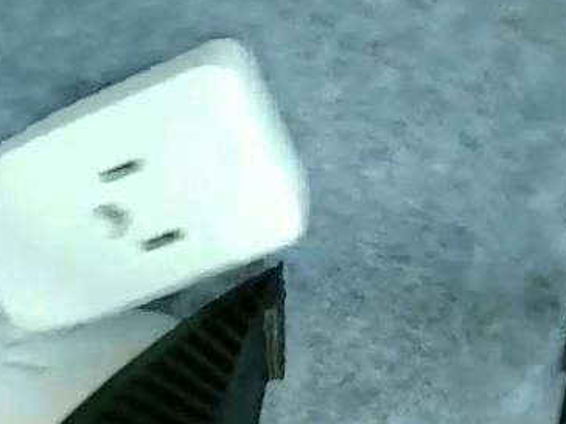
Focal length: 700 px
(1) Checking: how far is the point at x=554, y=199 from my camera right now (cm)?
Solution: Roughly 11.7 cm.
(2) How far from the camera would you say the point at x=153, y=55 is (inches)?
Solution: Roughly 4.3 in.
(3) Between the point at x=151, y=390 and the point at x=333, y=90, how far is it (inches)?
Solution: Roughly 2.1 in.
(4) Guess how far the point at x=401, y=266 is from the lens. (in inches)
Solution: Roughly 4.9 in.
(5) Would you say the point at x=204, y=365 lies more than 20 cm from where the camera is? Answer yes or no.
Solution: No.
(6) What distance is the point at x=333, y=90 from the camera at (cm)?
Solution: Roughly 11.1 cm.
